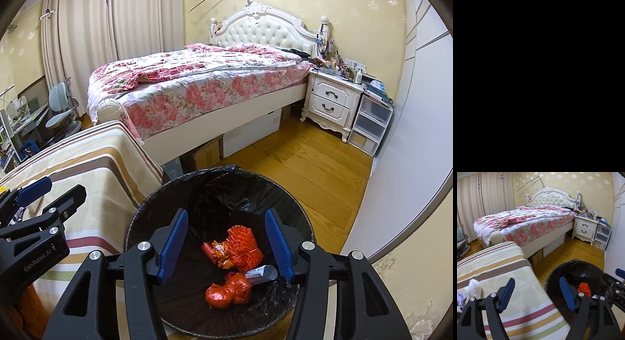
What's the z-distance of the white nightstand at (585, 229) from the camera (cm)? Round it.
142 centimetres
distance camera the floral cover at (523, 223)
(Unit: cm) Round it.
65 centimetres
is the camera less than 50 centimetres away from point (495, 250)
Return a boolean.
true
